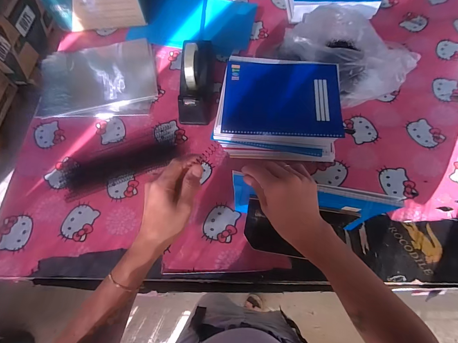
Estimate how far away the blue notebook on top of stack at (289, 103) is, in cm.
57.9
